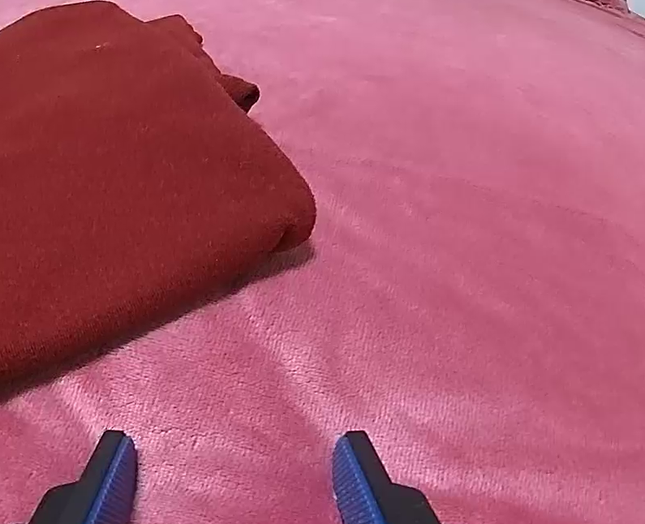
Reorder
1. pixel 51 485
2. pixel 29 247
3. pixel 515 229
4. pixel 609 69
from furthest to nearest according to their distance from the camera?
pixel 609 69
pixel 515 229
pixel 29 247
pixel 51 485

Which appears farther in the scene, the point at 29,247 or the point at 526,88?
the point at 526,88

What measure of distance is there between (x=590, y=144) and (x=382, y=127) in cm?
14.1

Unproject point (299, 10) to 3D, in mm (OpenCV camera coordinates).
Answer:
(-12, -233, 421)

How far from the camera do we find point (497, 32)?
1.508ft

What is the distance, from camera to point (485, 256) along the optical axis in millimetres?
177

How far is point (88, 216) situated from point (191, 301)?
0.04 m

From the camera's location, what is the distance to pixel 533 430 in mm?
126

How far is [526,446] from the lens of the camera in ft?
0.40

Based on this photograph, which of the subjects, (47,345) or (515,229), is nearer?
(47,345)

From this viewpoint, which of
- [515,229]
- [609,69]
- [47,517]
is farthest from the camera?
[609,69]

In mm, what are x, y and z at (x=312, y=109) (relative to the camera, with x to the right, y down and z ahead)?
(-3, -79, 251)

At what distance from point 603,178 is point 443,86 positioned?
0.374 feet

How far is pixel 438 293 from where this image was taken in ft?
0.53

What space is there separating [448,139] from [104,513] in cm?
22.4

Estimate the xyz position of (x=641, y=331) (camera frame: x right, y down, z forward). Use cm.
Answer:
(12.2, 2.2, 16.1)

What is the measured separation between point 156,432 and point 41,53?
211 mm

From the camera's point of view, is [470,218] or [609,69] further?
[609,69]

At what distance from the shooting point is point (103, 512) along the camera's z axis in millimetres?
78

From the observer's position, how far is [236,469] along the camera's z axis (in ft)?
0.36

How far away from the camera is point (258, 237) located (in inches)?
5.81

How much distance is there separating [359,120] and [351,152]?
0.115 feet

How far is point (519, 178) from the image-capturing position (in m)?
0.23
